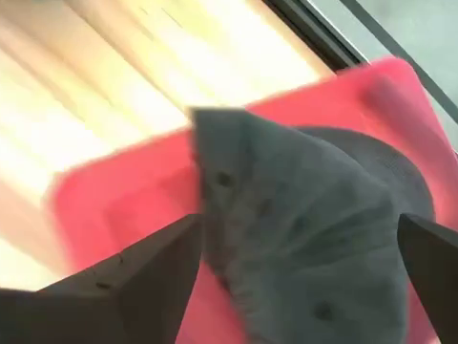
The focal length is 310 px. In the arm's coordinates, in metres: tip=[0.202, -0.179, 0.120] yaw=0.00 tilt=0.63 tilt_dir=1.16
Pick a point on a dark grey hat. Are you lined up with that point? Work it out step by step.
Dark grey hat: at (304, 220)
Going straight down, the gripper lands at: (264, 230)
Offset right in the picture ≈ 0.019 m
Offset up in the picture ≈ 0.005 m
Picture right, in the arm's axes = (cos(yaw), sin(yaw)) = (cos(0.00), sin(0.00)) = (1.000, 0.000)
Picture up, in the arm's axes = (-sin(yaw), cos(yaw)) = (0.000, 1.000)
Move = offset right × picture right + offset up × picture up = 0.019 × (1.000, 0.000) + 0.005 × (0.000, 1.000) = (0.019, 0.005) m
New position = tip + move = (0.202, -0.179) + (0.019, 0.005) = (0.221, -0.174) m
Length of the move = √(0.019² + 0.005²) = 0.01965 m
Lined up (within 0.02 m)? 0.01965 < 0.02, so yes
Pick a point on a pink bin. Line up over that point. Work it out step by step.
Pink bin: at (105, 192)
Going straight down, the gripper lands at: (264, 230)
Offset right in the picture ≈ -0.094 m
Offset up in the picture ≈ 0.027 m
Picture right, in the arm's axes = (cos(yaw), sin(yaw)) = (cos(0.00), sin(0.00)) = (1.000, 0.000)
Picture up, in the arm's axes = (-sin(yaw), cos(yaw)) = (0.000, 1.000)
Move = offset right × picture right + offset up × picture up = -0.094 × (1.000, 0.000) + 0.027 × (0.000, 1.000) = (-0.094, 0.027) m
New position = tip + move = (0.202, -0.179) + (-0.094, 0.027) = (0.108, -0.152) m
Length of the move = √((-0.094)² + 0.027²) = 0.098 m
Already lined up (within 0.02 m)? 0.098 ≥ 0.02, so no
